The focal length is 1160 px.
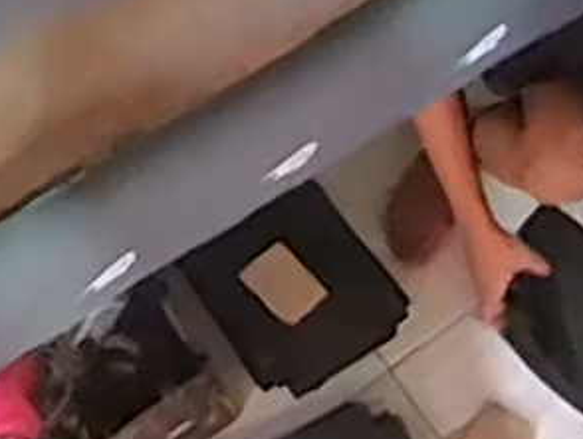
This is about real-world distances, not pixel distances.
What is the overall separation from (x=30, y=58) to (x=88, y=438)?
1.498ft

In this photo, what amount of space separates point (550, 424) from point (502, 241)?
0.777 feet

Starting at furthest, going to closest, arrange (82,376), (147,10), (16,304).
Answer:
(82,376), (147,10), (16,304)

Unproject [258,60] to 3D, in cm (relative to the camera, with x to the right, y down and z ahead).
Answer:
(-3.8, -18.3, 133.4)

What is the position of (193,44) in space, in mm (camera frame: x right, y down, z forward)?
(-110, -196, 1300)

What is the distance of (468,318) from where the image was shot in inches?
57.13

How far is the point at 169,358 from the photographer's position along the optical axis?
1433 mm

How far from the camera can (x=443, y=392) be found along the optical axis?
1.465m

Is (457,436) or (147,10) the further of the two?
(457,436)

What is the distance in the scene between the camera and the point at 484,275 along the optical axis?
4.709ft

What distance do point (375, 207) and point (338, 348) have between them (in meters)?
0.181

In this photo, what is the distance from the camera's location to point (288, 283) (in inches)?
53.32

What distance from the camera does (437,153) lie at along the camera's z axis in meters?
1.383

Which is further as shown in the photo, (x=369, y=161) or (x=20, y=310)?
(x=369, y=161)

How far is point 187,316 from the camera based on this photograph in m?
1.461

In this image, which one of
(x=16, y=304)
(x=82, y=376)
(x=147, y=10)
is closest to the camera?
(x=16, y=304)

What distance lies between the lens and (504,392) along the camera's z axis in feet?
4.785

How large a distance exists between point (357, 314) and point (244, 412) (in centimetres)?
18.3

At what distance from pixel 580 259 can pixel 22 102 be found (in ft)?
2.270

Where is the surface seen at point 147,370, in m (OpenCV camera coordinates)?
(-0.174, 0.182, 1.429)

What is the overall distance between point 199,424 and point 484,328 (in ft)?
1.212

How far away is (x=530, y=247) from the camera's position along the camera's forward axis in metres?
1.414
